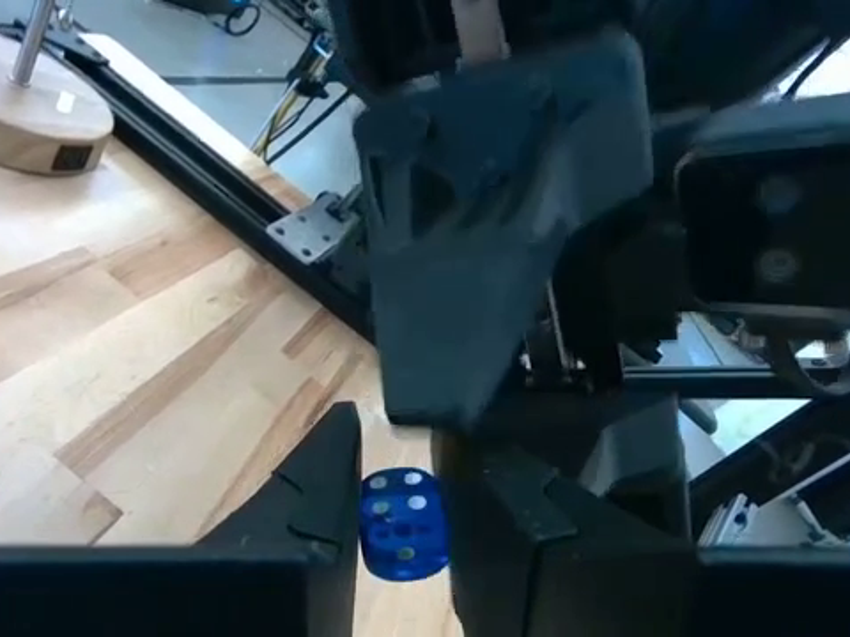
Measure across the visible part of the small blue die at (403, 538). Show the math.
Physical span ≈ 1.8 cm
Endpoints: (399, 467), (406, 580)
Apparent span = √((406 - 399)² + (580 - 467)²) = 113 px
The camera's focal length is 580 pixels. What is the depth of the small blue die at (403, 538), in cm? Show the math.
Depth = focal length · physical span / apparent span = 580 · 1.8 / 113 = 9.2 cm
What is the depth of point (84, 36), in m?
0.59
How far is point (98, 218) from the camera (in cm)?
41.3
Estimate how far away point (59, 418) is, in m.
0.28
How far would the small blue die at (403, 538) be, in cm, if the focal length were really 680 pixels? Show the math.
Depth = focal length · physical span / apparent span = 680 · 1.8 / 113 = 10.8 cm
